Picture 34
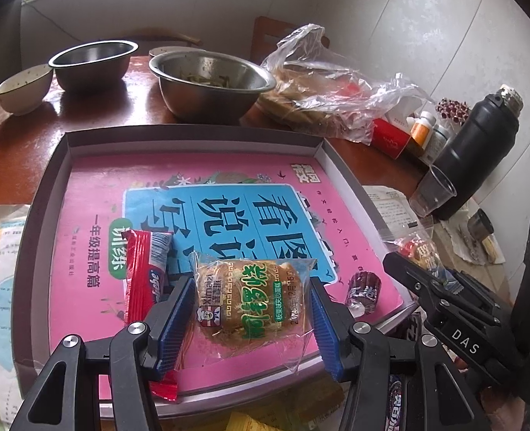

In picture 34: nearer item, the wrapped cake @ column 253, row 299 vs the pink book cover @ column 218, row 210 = wrapped cake
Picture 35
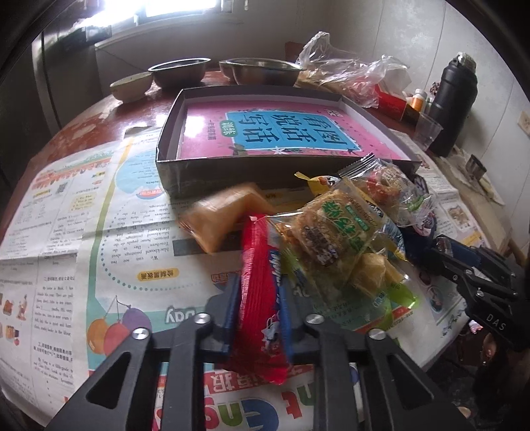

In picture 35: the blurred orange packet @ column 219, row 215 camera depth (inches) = 5.2
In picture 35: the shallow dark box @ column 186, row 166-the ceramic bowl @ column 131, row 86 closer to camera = shallow dark box
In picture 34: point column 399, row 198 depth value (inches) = 13.3
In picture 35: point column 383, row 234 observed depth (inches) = 5.3
